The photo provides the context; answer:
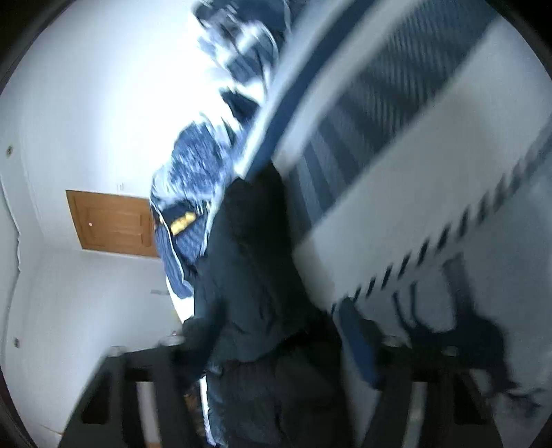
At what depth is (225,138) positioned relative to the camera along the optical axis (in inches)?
20.29

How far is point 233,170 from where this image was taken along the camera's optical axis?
1.527 feet

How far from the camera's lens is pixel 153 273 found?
7.956 ft

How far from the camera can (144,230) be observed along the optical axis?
2153 millimetres

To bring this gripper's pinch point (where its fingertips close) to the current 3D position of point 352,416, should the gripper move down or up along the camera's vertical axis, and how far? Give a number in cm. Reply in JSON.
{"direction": "down", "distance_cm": 7.6}

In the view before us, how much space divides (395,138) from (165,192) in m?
0.875

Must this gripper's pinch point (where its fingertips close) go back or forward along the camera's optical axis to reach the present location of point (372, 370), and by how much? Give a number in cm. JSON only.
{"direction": "back", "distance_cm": 6.7}

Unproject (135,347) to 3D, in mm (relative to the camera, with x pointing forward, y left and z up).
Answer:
(1694, 1574, -1144)

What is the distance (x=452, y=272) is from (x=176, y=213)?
0.963m

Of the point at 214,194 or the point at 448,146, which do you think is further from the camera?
the point at 214,194

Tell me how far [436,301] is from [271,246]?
0.455 ft

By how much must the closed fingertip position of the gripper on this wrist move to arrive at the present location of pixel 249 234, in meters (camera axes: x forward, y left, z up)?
(0.055, 0.028, 0.044)

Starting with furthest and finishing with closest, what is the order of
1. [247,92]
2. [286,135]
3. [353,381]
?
[247,92] > [286,135] > [353,381]

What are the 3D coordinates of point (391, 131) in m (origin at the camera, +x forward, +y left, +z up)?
(0.103, -0.067, 0.067)

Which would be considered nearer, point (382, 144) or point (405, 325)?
point (405, 325)

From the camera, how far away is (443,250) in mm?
74

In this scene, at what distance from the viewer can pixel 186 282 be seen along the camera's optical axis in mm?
935

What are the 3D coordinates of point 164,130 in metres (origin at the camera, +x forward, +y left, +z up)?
(1.384, 0.962, 0.927)

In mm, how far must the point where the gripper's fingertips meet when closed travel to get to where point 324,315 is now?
36

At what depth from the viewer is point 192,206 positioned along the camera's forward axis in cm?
86.1

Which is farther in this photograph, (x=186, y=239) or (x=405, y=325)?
(x=186, y=239)

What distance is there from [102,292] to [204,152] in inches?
97.74

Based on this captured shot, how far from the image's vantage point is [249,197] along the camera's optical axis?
0.203 m

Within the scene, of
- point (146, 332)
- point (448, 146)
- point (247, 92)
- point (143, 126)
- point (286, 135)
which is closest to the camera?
point (448, 146)

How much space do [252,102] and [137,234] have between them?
95.81 inches

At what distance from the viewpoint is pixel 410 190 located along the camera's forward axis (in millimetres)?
92

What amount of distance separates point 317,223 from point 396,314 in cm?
9.3
